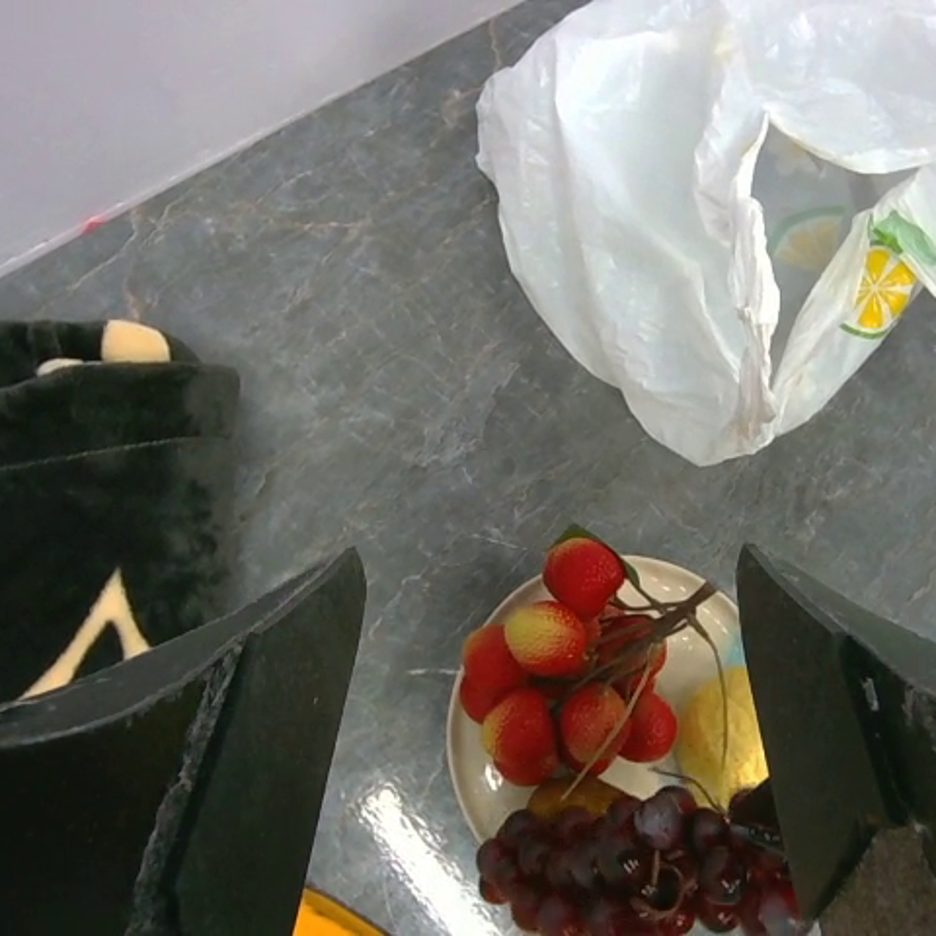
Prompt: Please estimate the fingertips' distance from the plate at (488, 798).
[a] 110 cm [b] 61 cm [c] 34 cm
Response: c

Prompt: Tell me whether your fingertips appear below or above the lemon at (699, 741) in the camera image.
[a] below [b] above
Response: b

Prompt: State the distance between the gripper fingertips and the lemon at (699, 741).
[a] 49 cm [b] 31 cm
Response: b

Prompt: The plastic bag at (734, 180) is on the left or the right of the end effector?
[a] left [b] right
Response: b

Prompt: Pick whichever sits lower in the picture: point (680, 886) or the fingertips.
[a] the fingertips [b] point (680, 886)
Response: b

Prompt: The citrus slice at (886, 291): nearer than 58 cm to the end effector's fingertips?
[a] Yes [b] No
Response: a

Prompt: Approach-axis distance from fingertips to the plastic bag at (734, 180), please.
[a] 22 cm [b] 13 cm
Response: a

